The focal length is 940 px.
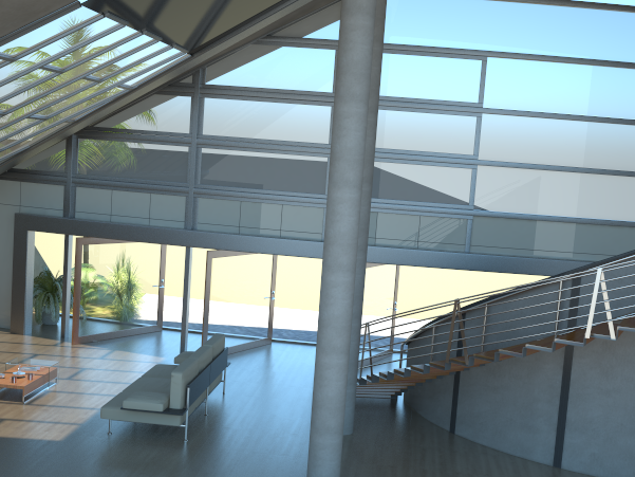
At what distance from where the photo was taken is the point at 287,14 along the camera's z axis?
15.7m

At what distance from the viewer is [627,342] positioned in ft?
37.8

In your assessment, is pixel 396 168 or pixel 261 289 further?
pixel 261 289

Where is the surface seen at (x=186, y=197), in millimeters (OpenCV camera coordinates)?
(-2360, -740, 16993)

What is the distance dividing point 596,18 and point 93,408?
34.5 feet

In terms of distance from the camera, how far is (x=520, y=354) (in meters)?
11.0

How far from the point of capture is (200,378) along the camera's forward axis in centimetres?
1265

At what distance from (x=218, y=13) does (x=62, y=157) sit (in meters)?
5.62

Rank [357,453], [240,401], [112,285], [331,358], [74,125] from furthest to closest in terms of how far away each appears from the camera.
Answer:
1. [112,285]
2. [74,125]
3. [240,401]
4. [357,453]
5. [331,358]

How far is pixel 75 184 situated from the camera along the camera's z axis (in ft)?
57.5

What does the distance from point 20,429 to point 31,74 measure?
15.0ft

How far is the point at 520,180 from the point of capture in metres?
16.4

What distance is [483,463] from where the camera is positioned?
12.0 meters

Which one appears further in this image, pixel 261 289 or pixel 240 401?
pixel 261 289

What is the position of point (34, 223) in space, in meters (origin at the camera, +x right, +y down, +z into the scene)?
(-5.24, -0.27, 17.51)

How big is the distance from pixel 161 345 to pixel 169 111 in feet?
14.3

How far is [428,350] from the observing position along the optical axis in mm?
13896

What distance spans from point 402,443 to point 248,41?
7.67 m

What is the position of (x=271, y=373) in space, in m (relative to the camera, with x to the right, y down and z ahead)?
(-0.80, 2.32, 16.05)

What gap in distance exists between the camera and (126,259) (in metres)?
18.0

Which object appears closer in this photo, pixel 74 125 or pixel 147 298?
pixel 74 125

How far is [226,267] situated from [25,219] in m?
3.91

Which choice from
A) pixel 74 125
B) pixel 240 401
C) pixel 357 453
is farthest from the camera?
pixel 74 125
